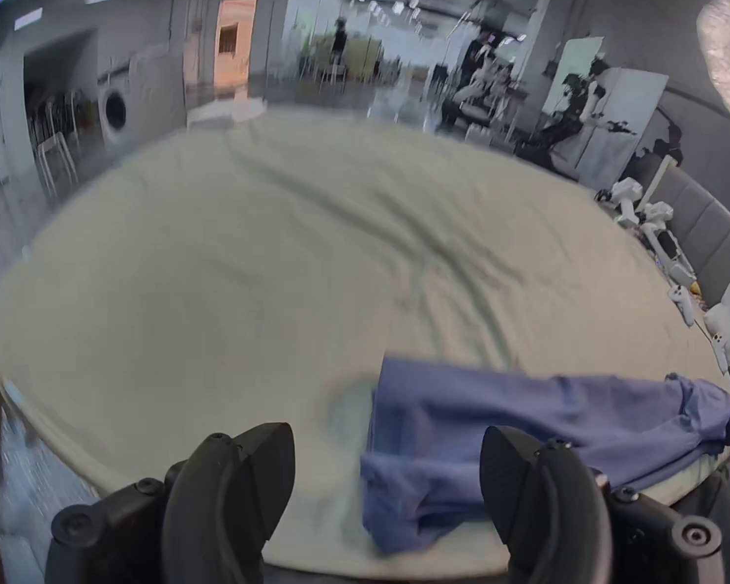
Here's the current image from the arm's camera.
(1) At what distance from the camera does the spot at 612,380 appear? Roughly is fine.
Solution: It's 229 mm away.
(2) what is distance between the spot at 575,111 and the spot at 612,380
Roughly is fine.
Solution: Around 2903 mm.
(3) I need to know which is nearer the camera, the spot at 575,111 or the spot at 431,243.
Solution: The closer one is the spot at 431,243.
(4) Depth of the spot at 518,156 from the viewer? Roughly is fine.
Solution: About 2284 mm.
